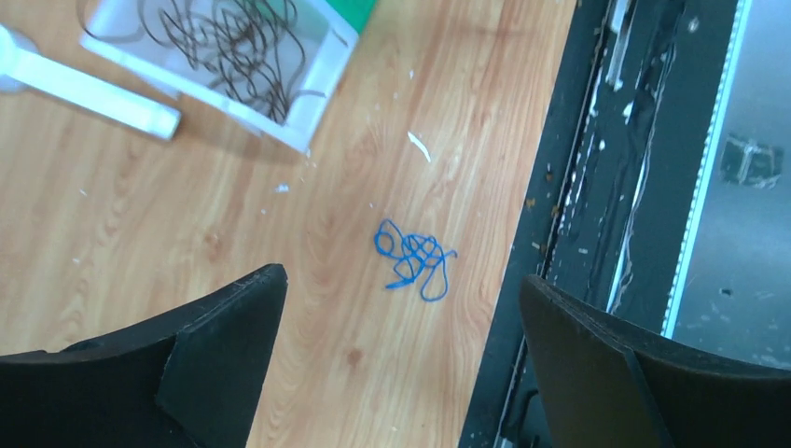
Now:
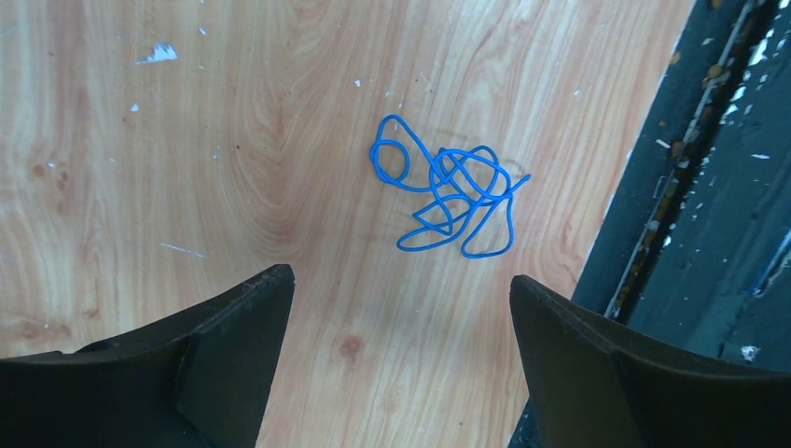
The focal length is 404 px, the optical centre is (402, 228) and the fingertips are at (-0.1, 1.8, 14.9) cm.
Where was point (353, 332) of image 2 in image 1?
[356, 346]
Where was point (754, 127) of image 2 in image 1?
[575, 235]
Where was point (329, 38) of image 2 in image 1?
[359, 185]
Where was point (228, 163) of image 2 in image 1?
[302, 240]
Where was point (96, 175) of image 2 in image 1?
[235, 243]
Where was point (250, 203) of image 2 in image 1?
[309, 262]
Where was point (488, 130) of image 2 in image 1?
[435, 230]
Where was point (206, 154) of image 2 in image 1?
[292, 235]
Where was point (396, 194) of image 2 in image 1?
[387, 261]
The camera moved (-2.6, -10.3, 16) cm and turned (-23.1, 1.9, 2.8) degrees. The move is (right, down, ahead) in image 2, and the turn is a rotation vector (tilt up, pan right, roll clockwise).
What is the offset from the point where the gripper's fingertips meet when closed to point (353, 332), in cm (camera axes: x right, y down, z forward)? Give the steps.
In image 1: (356, 346)
Lens distortion: small
Without the rotation = (356, 346) rotated by (23.1, -1.9, -2.8) degrees = (346, 182)
Parallax in y = 182 - 332 = -150 px
Pixels from centre = 182 - 228 = -46 px
Depth = (focal length * move down - pixels from centre * move ahead) / parallax = (404 * (-10.3) - (-46) * 16) / (-150) = (-4161.2 - (-736)) / (-150) = -3425.2 / (-150) = 22.8 cm
Right of the camera = (x - centre x) * depth / focal length = (353 - 402) * 22.8 / 404 = -2.8 cm
Down from the camera = (y - centre y) * depth / focal length = (332 - 228) * 22.8 / 404 = 5.9 cm
From the fingertips = (right, down, depth) - fingertips = (-2.8, 5.9, 22.8) - (-0.1, 1.8, 14.9) = (-2.7, 4.1, 7.9) cm
Would the fingertips close on that exact spot? no
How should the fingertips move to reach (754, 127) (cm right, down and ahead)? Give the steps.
In image 1: (575, 235)
Lens distortion: small
Without the rotation = (575, 235) rotated by (23.1, -1.9, -2.8) degrees = (569, 56)
Parallax in x = 569 - 754 = -185 px
Pixels from centre = 569 - 402 = 167 px
Depth = (focal length * move right - pixels from centre * move ahead) / parallax = (404 * (-2.6) - 167 * 16) / (-185) = (-1050.4 - 2672) / (-185) = -3722.4 / (-185) = 20.1 cm
Right of the camera ~ 17.8 cm
Down from the camera ~ -5.1 cm
From the fingertips = (right, down, depth) - fingertips = (17.8, -5.1, 20.1) - (-0.1, 1.8, 14.9) = (17.9, -6.9, 5.2) cm
Would the fingertips close on that exact spot? no
